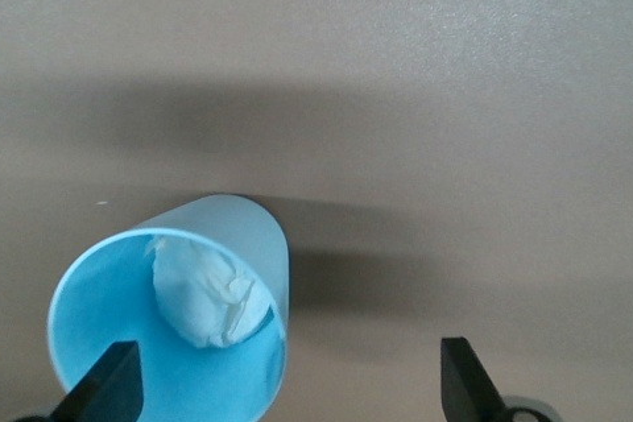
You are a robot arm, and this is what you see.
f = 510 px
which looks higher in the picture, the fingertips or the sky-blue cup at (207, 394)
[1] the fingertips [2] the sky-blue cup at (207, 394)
1
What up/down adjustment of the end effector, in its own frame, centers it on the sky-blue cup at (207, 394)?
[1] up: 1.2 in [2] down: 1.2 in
2
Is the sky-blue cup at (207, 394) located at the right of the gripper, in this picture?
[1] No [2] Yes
1
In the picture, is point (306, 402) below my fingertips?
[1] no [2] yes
2
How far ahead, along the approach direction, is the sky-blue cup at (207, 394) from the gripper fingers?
0.8 in
